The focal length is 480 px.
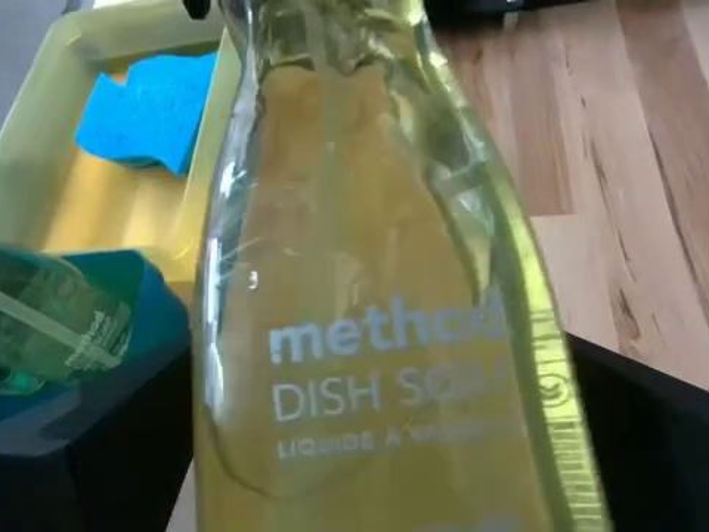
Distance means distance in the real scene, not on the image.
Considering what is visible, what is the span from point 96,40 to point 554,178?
0.43 metres

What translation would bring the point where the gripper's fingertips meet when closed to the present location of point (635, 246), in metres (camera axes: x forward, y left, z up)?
(0.190, -0.167, 0.032)

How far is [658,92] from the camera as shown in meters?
0.34

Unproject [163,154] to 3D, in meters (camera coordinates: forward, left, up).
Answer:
(0.372, 0.150, 0.087)

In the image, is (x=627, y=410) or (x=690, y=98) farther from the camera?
(x=690, y=98)

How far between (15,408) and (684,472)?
1.303 feet

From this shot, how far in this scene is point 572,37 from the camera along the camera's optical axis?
38.0 cm

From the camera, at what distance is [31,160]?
0.40 metres

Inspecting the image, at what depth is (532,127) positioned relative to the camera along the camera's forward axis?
35.2 centimetres

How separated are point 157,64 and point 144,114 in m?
0.06

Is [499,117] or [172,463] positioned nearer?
[172,463]

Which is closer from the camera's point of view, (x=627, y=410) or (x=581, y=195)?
(x=627, y=410)

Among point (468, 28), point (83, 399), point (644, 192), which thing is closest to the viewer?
point (83, 399)

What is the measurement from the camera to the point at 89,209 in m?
0.41

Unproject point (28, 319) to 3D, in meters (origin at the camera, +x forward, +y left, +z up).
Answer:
(0.239, 0.167, -0.028)

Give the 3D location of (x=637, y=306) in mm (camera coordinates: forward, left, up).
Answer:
(284, -167, -24)

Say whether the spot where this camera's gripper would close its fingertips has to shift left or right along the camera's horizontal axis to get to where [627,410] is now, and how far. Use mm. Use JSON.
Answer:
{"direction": "right", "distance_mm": 38}

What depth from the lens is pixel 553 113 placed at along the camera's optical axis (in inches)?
13.94

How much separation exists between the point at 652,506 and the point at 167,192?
395 millimetres

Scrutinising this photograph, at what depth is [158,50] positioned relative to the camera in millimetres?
454

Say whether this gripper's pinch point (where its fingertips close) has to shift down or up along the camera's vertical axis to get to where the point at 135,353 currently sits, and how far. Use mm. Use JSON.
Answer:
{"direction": "down", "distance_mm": 35}

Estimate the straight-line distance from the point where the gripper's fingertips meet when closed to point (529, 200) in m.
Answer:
0.25

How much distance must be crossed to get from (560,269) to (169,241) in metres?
0.29

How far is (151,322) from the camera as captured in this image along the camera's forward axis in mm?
302

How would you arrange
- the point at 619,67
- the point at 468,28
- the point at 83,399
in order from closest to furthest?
1. the point at 83,399
2. the point at 619,67
3. the point at 468,28

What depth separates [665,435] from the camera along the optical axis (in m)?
0.07

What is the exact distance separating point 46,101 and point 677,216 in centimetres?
50.7
